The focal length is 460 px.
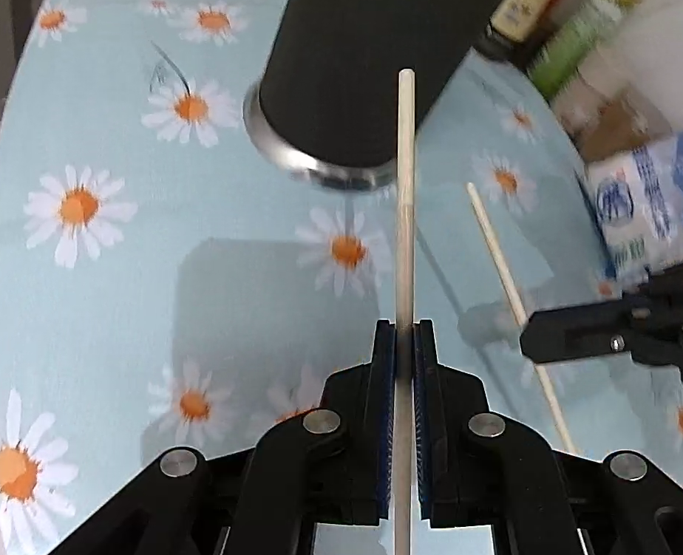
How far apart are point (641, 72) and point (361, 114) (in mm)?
340

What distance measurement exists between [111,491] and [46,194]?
0.15 meters

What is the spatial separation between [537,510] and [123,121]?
0.899ft

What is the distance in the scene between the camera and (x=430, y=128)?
1.080 ft

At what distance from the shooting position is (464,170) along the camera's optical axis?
31.7cm

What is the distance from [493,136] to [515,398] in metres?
0.22

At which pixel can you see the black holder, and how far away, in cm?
(382,23), 18.1 cm

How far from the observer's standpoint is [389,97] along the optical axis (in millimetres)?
221

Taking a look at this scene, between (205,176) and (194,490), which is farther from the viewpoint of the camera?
(205,176)

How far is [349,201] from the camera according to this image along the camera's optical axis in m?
0.27

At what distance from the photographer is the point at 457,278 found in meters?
0.27

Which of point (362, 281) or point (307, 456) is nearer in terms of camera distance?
point (307, 456)

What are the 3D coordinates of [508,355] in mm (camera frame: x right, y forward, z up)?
(95, 251, -47)

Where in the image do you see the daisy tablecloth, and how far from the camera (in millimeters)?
(109, 97), 244 millimeters

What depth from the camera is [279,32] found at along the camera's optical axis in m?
0.23

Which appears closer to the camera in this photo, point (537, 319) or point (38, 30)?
point (537, 319)

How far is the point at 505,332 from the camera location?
10.17 inches

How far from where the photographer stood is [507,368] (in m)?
0.25

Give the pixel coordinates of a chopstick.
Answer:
(405, 200)

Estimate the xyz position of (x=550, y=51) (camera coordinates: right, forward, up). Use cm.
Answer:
(21.1, 39.2, 23.1)
